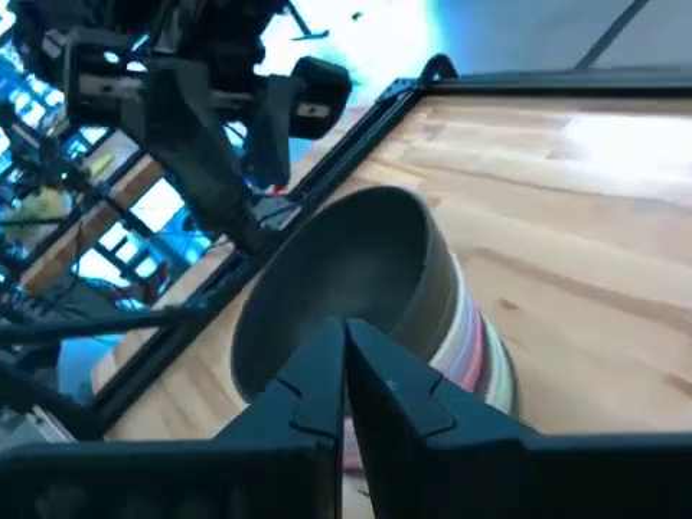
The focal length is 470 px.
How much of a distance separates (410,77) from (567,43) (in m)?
1.859

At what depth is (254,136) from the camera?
0.987ft

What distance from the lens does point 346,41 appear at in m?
4.003

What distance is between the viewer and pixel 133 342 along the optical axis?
2.550ft

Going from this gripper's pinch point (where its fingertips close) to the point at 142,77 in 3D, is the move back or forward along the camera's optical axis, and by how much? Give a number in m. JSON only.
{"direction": "forward", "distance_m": 0.156}

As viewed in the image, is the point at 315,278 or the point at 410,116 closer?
the point at 315,278

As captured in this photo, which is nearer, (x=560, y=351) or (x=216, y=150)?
(x=216, y=150)

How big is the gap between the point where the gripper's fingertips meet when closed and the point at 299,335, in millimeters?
213

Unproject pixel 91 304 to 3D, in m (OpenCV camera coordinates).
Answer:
(-0.910, 0.162, 1.607)

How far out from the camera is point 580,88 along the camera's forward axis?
22.65 inches

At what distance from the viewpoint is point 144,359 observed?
696 mm

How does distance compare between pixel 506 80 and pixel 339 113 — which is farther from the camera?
pixel 506 80

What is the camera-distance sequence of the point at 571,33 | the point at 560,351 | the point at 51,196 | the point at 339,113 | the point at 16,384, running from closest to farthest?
the point at 339,113
the point at 560,351
the point at 16,384
the point at 51,196
the point at 571,33

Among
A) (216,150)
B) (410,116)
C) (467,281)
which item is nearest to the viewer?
(216,150)

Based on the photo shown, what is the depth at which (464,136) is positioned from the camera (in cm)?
65.3

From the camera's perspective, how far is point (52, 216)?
1.611 m

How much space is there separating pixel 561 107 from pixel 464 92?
0.577ft

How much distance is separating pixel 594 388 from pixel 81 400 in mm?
697

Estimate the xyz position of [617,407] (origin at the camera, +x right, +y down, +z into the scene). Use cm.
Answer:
(18.8, 10.3, 34.2)

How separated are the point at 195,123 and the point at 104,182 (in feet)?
4.897

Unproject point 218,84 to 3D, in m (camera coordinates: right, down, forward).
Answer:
(-0.081, -0.111, 0.292)

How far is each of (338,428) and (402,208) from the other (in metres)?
0.229

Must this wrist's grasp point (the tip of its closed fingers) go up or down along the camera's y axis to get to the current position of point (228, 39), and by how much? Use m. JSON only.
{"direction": "up", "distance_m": 0.157}

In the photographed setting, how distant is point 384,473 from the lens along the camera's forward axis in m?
0.078

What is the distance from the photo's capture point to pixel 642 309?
14.87 inches

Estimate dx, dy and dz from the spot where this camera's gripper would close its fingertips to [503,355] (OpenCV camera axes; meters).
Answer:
(0.102, 0.046, 0.212)

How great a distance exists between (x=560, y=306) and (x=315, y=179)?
0.458 meters
